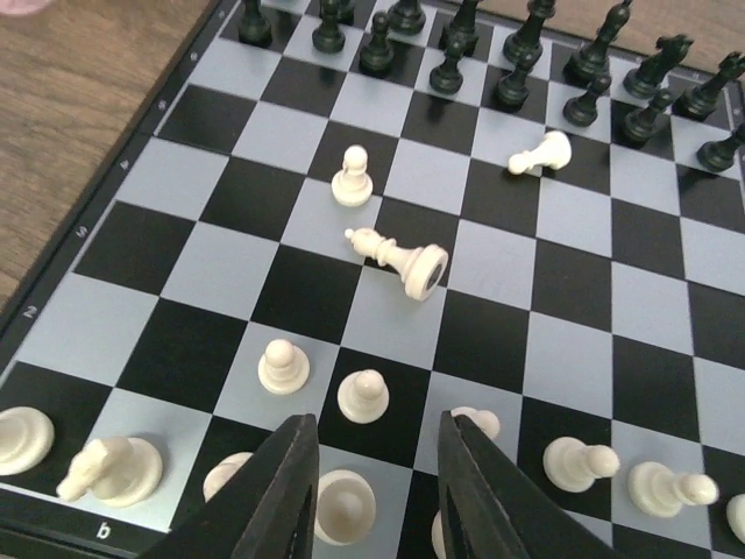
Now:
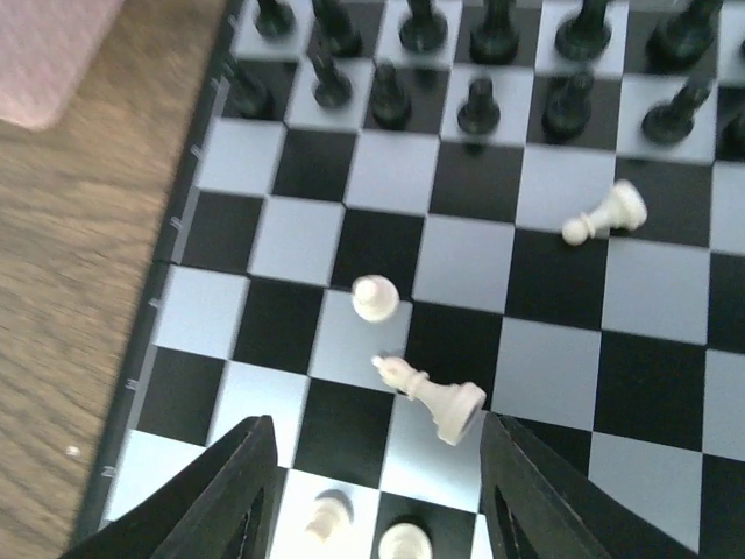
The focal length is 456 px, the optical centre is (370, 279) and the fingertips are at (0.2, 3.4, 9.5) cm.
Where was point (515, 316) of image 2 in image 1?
[468, 217]
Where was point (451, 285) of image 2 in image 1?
[417, 189]
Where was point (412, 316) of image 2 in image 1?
[382, 207]
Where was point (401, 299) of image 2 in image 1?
[373, 193]
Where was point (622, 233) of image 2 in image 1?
[550, 174]
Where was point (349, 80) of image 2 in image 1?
[344, 35]
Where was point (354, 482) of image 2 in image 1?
[314, 337]
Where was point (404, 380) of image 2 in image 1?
[375, 244]
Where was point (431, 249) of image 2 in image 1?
[402, 162]
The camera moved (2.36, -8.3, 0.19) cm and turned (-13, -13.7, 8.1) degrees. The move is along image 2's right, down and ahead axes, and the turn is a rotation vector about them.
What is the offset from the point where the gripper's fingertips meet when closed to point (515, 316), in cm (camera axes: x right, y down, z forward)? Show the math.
In image 1: (468, 217)
Lens distortion: small
Corrected for the turn = (468, 217) rotated by (13, 13.7, -8.1) degrees = (582, 71)
Shift in y = 71 - 316 = -245 px
Pixels from centre = 71 - 279 = -208 px
Depth = (focal length * move down - pixels from centre * move ahead) / shift = (456 * (-8.3) - (-208) * 0.19) / (-245) = (-3784.8 - (-39.52)) / (-245) = -3745.28 / (-245) = 15.3 cm
Right of the camera = (x - centre x) * depth / focal length = (515 - 370) * 15.3 / 456 = 4.9 cm
Down from the camera = (y - centre y) * depth / focal length = (316 - 279) * 15.3 / 456 = 1.2 cm
From the fingertips = (right, down, depth) - fingertips = (4.9, 1.2, 15.3) - (0.2, 3.4, 9.5) = (4.7, -2.2, 5.8) cm
Would the fingertips close on that exact spot? no
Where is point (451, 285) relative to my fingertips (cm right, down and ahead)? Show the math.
In image 1: (417, 189)
Lens distortion: small
Corrected for the turn = (417, 189) rotated by (13, 13.7, -8.1) degrees = (518, 51)
Shift in y = 51 - 285 = -234 px
Pixels from centre = 51 - 279 = -228 px
Depth = (focal length * move down - pixels from centre * move ahead) / shift = (456 * (-8.3) - (-228) * 0.19) / (-234) = (-3784.8 - (-43.32)) / (-234) = -3741.48 / (-234) = 16.0 cm
Right of the camera = (x - centre x) * depth / focal length = (451 - 370) * 16.0 / 456 = 2.8 cm
Down from the camera = (y - centre y) * depth / focal length = (285 - 279) * 16.0 / 456 = 0.2 cm
From the fingertips = (right, down, depth) - fingertips = (2.8, 0.2, 16.0) - (0.2, 3.4, 9.5) = (2.6, -3.2, 6.5) cm
Would the fingertips close on that exact spot? no
